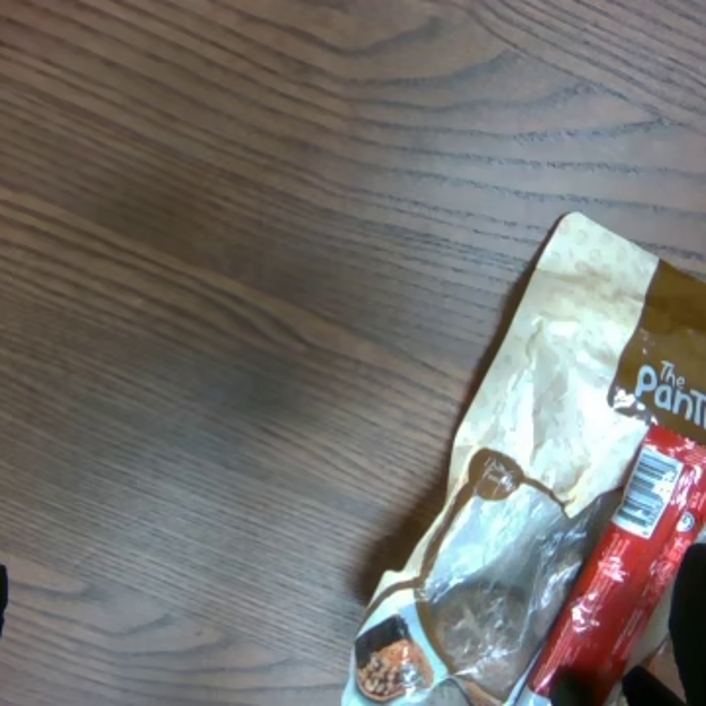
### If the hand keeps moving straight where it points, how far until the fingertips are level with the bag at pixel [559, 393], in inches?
6in

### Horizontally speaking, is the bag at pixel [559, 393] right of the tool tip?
yep

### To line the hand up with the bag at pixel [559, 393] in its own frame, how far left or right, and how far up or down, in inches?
4in right / 2in down

